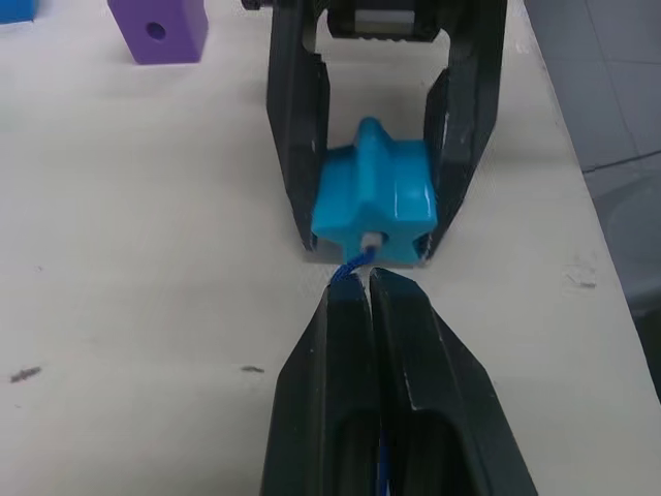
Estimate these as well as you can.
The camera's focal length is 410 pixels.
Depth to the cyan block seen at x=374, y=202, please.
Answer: Approx. 3.9 inches.
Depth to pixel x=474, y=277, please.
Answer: Approx. 4.6 inches.
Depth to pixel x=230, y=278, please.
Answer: Approx. 4.8 inches.
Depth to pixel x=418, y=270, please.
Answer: Approx. 4.7 inches.
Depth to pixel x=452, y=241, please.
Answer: Approx. 4.9 inches.
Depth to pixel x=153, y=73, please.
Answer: Approx. 7.0 inches.
